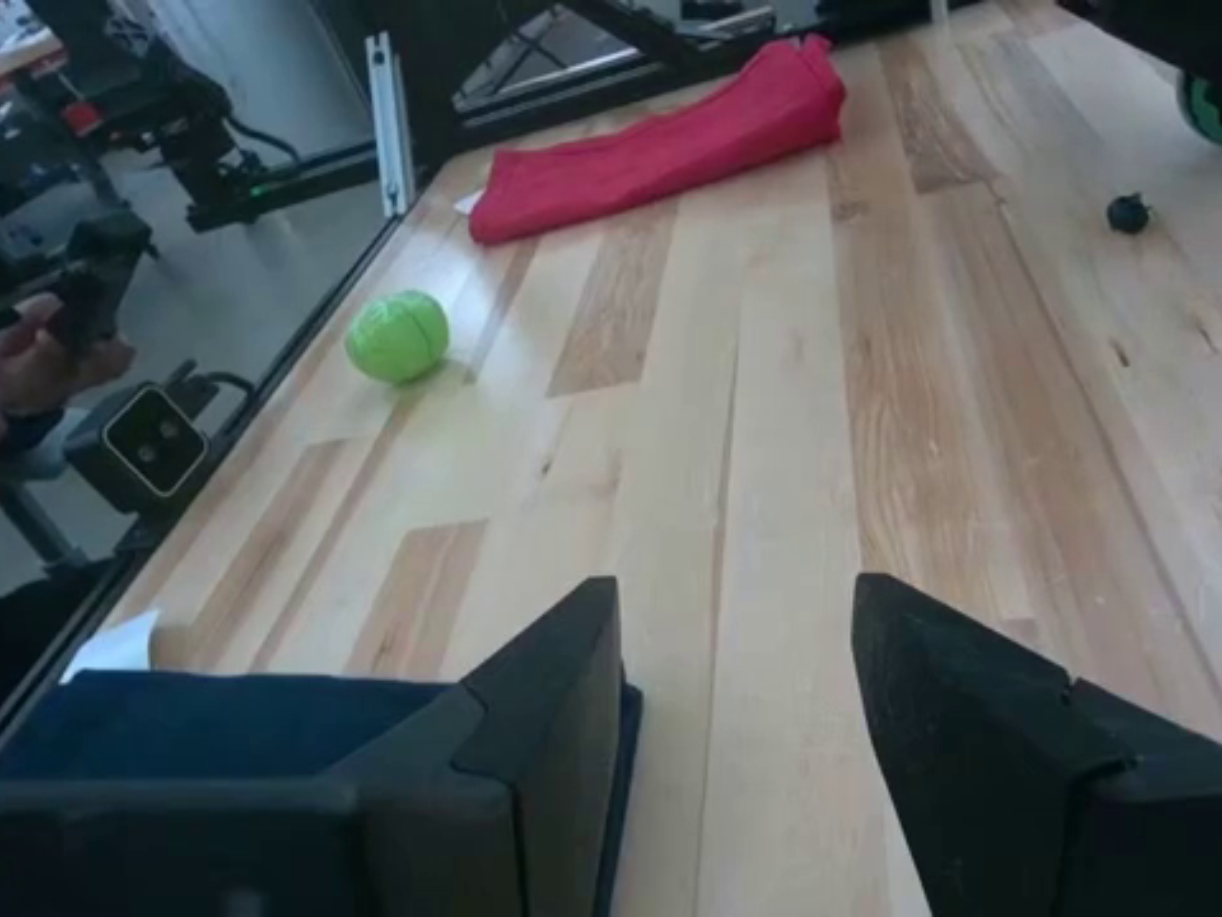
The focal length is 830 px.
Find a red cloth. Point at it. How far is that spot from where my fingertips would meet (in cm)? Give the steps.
Where the fingertips would meet: pixel (742, 604), depth ≈ 10.9 cm
Red cloth: pixel (558, 187), depth ≈ 53.7 cm
Forward = object depth - fingertip depth = 53.7 - 10.9 = 42.8 cm
Right of the fingertips ≈ -7.8 cm
Down from the fingertips ≈ -19.8 cm
Straight-line distance = sqrt(forward^2 + right^2 + down^2) = sqrt(42.8^2 + (-7.8)^2 + (-19.8)^2) = 47.8 cm
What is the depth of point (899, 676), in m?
0.09
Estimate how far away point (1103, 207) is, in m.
0.35
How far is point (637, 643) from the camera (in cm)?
25.2
